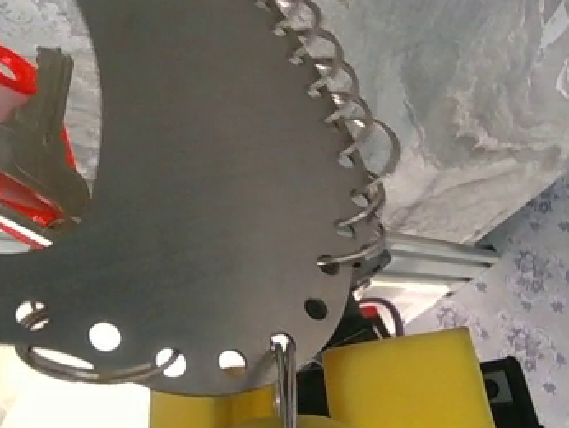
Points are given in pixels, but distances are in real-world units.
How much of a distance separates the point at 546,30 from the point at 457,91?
6.4 cm

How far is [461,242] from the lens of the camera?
64.8 centimetres

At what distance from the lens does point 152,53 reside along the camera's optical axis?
11.9cm

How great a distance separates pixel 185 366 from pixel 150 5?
0.216 feet

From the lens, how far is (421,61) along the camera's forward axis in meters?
0.37

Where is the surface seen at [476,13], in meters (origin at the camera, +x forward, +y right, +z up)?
(0.357, 0.106, 0.111)

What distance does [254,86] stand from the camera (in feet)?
0.40

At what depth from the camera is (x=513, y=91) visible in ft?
1.46

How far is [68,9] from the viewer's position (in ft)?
0.82

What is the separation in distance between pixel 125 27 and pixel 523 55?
1.158 feet

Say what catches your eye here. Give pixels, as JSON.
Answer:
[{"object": "keyring", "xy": [216, 190]}, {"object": "red-headed key", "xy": [10, 148]}]

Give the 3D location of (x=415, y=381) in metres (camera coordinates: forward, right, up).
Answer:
(0.118, 0.024, -0.030)

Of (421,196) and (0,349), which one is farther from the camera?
(421,196)

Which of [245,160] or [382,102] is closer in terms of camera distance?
[245,160]

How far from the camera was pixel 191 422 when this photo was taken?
0.12 meters

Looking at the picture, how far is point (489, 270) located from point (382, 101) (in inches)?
15.93

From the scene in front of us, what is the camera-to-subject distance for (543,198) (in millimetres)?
696

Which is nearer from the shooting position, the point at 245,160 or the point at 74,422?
the point at 245,160
